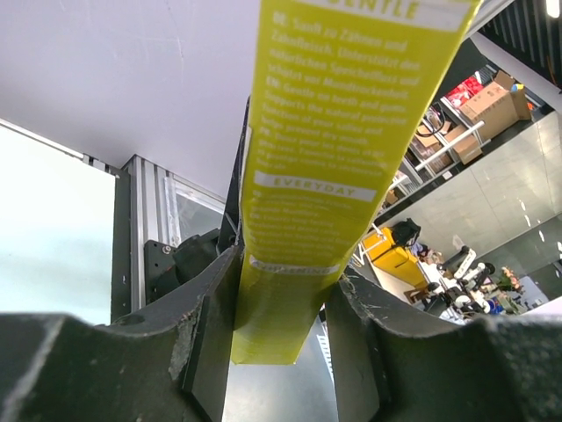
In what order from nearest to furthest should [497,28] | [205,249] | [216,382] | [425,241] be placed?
[216,382]
[205,249]
[497,28]
[425,241]

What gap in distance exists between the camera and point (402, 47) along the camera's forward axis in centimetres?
6.4

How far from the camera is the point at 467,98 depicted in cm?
382.6

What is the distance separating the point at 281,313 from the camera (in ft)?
0.418

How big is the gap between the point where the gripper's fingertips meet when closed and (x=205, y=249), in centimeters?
33.2

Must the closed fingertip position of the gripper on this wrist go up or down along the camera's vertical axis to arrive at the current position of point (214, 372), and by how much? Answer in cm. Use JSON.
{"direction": "down", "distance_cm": 2.4}

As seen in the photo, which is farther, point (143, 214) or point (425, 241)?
point (425, 241)

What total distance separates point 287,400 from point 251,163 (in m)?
0.634

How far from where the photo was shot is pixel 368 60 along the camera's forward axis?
66mm

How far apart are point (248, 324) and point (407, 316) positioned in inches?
2.89

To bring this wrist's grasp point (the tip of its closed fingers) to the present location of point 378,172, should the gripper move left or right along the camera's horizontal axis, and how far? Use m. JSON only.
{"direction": "right", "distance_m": 0.025}

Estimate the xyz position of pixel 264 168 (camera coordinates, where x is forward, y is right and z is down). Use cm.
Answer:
(8.4, -0.5, -1.1)

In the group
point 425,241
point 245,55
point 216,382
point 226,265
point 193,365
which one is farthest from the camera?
point 425,241

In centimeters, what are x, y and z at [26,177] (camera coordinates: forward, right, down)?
(48.3, -36.6, -5.2)

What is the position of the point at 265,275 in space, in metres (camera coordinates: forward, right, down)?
(0.113, -0.006, 0.020)

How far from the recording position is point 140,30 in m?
0.528

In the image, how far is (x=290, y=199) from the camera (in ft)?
0.299

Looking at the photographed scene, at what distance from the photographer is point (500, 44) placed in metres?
3.968

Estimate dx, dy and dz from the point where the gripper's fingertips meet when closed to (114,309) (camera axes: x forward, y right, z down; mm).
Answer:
(324, -233, 116)

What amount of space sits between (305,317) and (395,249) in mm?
4379

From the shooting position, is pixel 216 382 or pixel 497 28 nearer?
pixel 216 382

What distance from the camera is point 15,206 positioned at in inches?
17.57

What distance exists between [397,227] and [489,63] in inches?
86.02

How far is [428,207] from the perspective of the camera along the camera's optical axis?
4308 mm

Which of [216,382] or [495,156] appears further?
[495,156]

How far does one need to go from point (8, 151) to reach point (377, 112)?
589 millimetres

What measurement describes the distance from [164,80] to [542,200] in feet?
16.581
